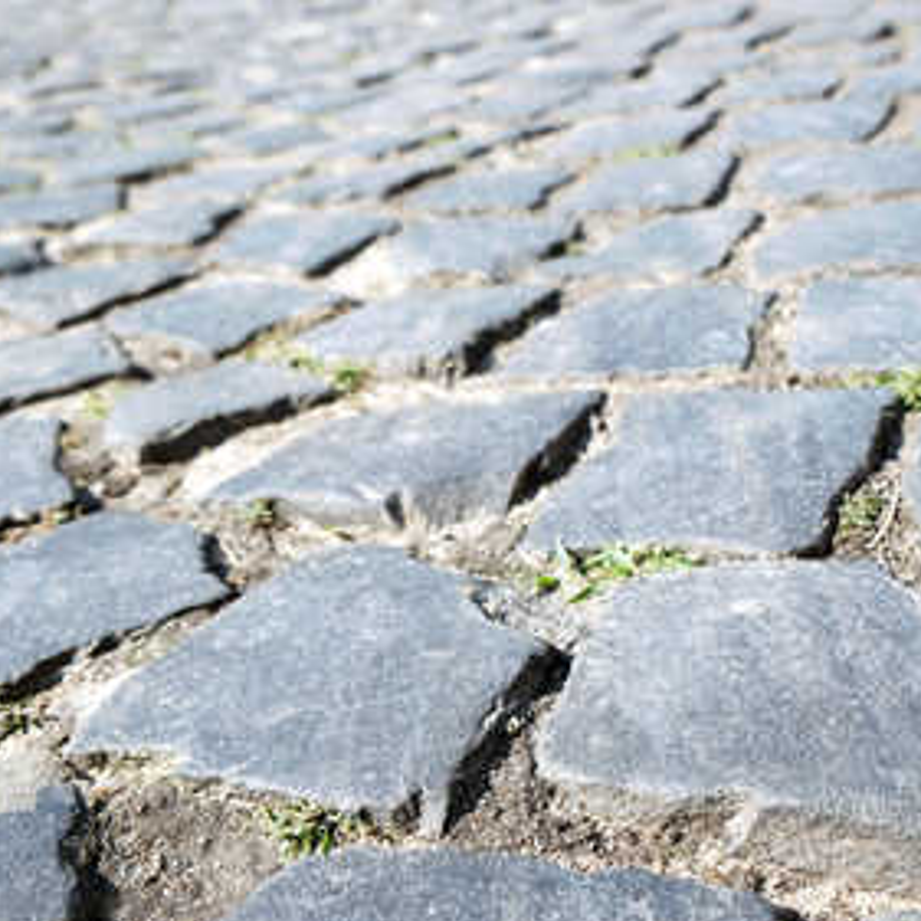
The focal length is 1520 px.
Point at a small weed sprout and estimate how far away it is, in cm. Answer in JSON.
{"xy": [607, 568], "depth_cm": 40.4}
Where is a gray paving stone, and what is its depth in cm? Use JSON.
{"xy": [332, 683], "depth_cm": 36.8}
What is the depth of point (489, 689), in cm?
36.1
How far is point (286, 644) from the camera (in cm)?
38.4
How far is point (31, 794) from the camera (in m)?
0.350
